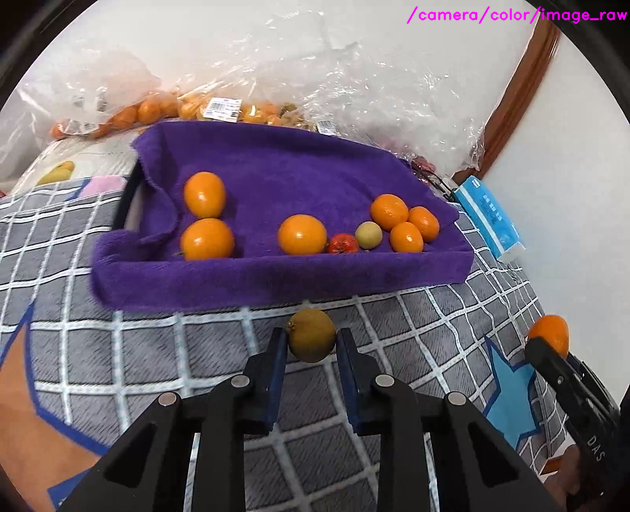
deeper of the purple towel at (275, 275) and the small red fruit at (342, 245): small red fruit
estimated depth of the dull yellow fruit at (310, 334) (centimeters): 11.3
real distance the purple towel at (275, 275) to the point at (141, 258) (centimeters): 8.3
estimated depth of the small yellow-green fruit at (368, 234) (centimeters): 19.9
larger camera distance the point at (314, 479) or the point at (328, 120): point at (328, 120)
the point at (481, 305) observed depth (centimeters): 23.1
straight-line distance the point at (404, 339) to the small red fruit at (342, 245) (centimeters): 8.7
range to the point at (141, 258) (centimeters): 11.8
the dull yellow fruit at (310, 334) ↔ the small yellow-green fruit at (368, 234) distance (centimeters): 11.7
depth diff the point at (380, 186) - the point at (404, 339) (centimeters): 13.1
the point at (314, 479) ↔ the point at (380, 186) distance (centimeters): 32.2
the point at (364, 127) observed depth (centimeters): 32.0
